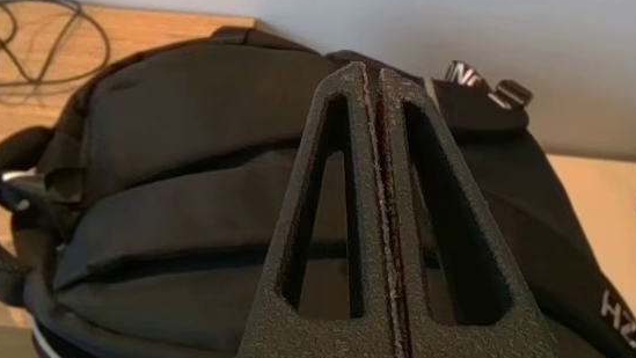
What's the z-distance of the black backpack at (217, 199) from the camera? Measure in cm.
48.2 cm.

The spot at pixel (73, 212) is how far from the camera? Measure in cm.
55.0 cm.

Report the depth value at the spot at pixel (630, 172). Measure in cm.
89.9 cm.

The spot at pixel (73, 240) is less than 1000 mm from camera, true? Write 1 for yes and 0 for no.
1

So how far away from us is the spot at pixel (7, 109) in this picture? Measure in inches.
28.5 in.

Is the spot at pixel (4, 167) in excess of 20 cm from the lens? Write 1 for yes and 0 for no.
1

